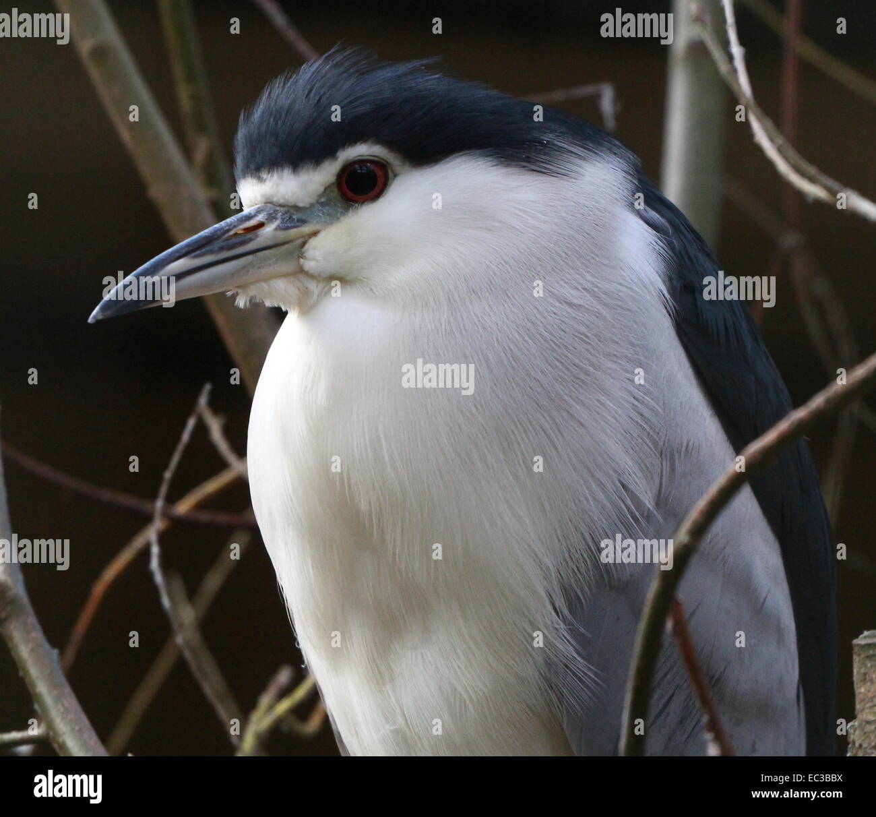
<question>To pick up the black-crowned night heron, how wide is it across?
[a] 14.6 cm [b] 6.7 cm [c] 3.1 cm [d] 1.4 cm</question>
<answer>a</answer>
